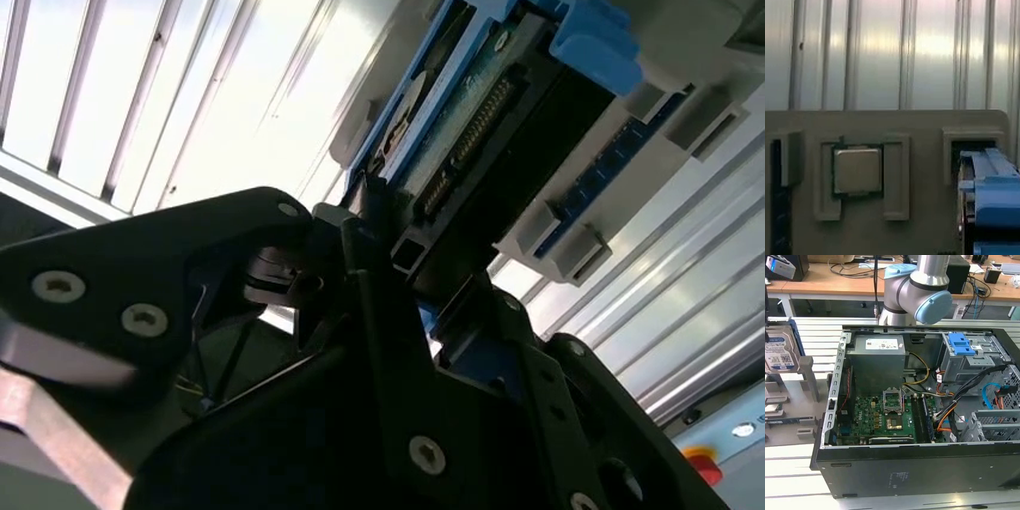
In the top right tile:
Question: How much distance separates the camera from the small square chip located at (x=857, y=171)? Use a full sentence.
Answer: The estimated depth of the small square chip located at (x=857, y=171) from the camera is 12.8 inches.

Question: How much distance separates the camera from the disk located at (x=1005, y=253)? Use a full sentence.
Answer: The estimated depth of the disk located at (x=1005, y=253) from the camera is 4.7 inches.

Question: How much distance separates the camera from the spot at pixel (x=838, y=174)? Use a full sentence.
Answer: The estimated depth of the spot at pixel (x=838, y=174) from the camera is 12.8 inches.

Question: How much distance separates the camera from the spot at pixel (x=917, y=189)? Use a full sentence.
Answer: The estimated depth of the spot at pixel (x=917, y=189) from the camera is 12.9 inches.

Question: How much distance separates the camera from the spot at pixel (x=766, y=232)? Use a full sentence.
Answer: The estimated depth of the spot at pixel (x=766, y=232) from the camera is 13.5 inches.

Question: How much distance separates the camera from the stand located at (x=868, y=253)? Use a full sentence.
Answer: The estimated depth of the stand located at (x=868, y=253) from the camera is 13.2 inches.

